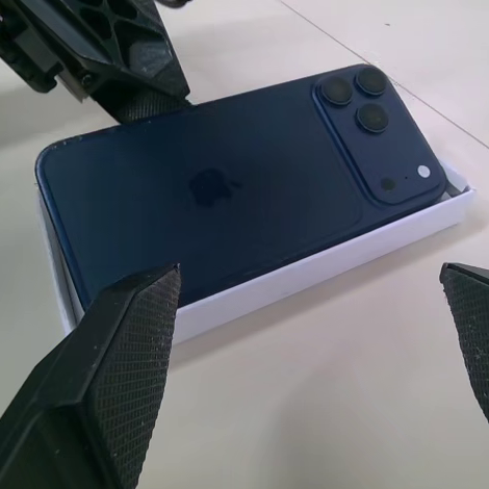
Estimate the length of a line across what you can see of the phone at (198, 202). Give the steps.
Actual span: about 16.0 cm
Endpoints: (58, 239), (426, 143)
Span in pixels = sqrt((426 - 58)^2 + (239 - 143)^2) = 380 px
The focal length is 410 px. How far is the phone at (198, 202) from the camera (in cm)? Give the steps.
Depth = focal length * actual span / span in pixels = 410 * 16.0 / 380 = 17.3 cm
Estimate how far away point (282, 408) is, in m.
0.143
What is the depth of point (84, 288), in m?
0.135
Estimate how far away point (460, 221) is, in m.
0.207
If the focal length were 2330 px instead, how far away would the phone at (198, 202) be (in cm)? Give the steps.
Depth = focal length * actual span / span in pixels = 2330 * 16.0 / 380 = 98.1 cm
